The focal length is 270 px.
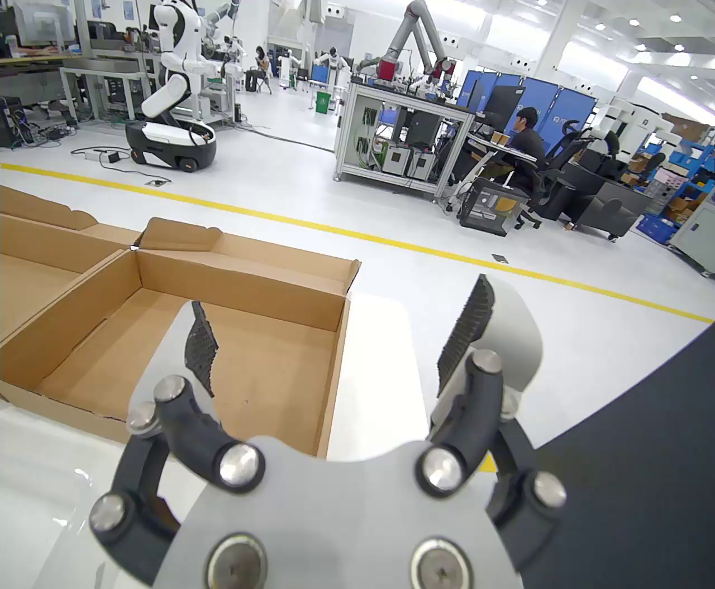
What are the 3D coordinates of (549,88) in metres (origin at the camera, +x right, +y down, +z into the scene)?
(3.172, -3.006, 3.677)

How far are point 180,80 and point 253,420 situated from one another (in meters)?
2.809

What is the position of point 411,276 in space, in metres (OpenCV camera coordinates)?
(0.465, -0.071, 1.793)

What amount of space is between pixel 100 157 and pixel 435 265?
10.071 feet

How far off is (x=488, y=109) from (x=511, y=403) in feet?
11.060

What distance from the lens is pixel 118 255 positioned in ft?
1.169

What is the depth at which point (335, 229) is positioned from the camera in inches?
82.44

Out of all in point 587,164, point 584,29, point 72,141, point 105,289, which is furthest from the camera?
point 584,29

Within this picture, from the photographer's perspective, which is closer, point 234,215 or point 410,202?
point 234,215

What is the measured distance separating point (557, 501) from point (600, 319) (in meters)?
2.530

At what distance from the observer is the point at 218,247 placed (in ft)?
1.905

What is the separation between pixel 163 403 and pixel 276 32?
7.322 meters

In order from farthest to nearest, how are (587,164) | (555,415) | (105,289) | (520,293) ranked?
(587,164) → (520,293) → (555,415) → (105,289)

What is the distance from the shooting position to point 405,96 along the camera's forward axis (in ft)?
8.355

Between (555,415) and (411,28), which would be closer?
(555,415)

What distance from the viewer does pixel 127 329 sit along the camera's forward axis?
1.138 feet

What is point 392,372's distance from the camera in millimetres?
365

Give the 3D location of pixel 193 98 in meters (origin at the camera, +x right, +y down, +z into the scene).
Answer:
(-1.514, -1.959, 2.694)

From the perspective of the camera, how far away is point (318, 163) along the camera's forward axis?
3197mm

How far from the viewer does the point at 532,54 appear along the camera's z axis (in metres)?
5.003

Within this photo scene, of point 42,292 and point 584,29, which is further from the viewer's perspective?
point 584,29

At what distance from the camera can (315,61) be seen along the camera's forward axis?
5.506 meters

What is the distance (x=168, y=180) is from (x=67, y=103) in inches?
91.47
